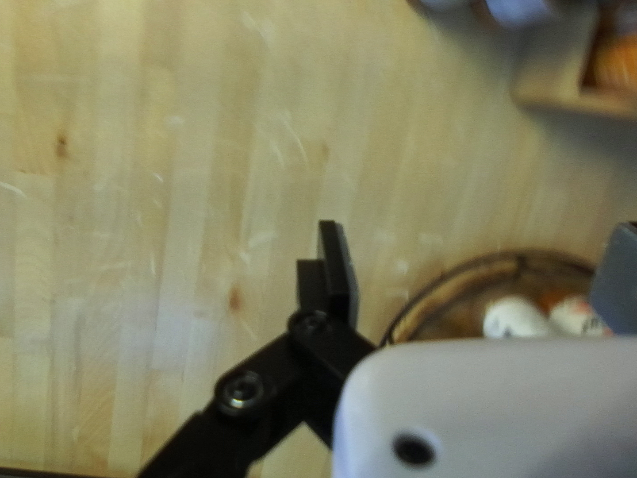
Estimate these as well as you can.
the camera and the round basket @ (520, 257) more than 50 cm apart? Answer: no
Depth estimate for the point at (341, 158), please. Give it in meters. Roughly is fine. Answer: approx. 0.35 m
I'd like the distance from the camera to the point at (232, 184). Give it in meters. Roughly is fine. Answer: approx. 0.35 m
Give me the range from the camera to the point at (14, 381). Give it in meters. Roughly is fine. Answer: approx. 0.38 m
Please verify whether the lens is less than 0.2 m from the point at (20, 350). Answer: no
